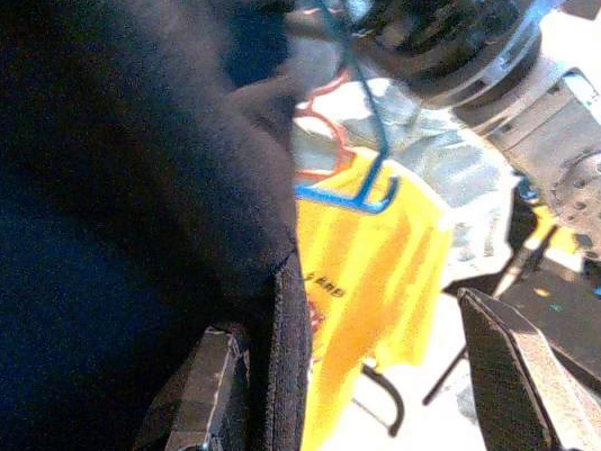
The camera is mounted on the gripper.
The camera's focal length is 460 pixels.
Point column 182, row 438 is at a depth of 7 centimeters.
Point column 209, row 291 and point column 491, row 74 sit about 13 centimeters from each other.
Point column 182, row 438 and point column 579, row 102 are 20 centimeters apart.
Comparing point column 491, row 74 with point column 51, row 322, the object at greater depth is point column 491, row 74.
